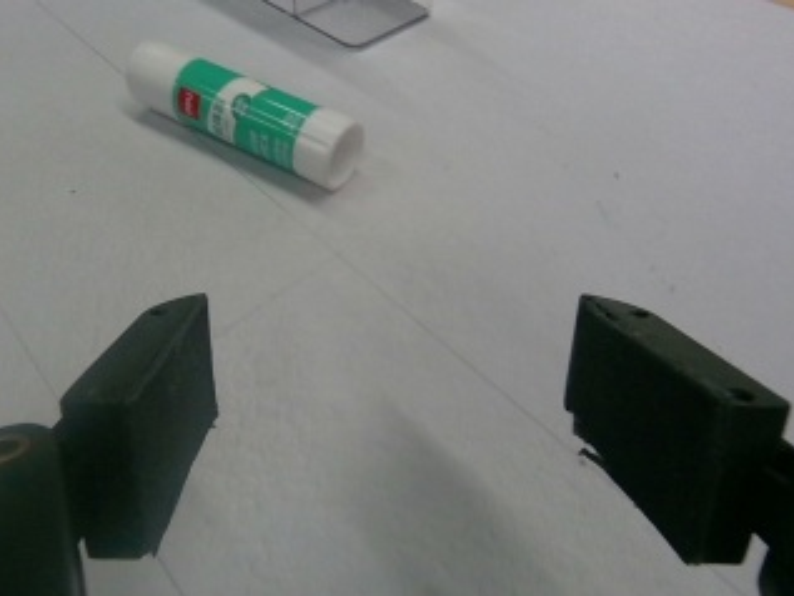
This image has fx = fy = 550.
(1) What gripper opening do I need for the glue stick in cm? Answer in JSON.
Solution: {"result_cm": 2.3}
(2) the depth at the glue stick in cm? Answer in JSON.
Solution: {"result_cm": 18.5}
